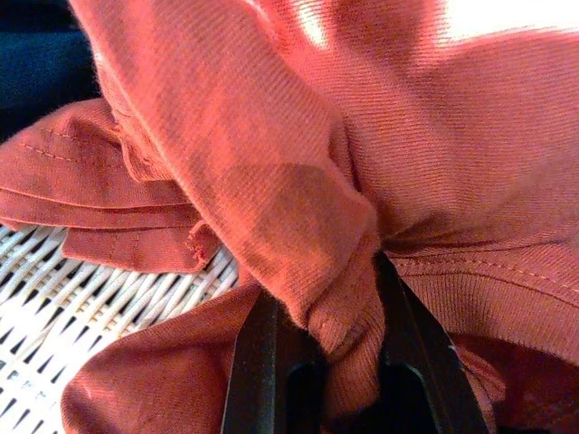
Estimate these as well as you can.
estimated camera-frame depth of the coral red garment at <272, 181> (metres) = 0.071
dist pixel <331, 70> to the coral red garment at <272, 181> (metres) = 0.034
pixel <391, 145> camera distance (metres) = 0.086
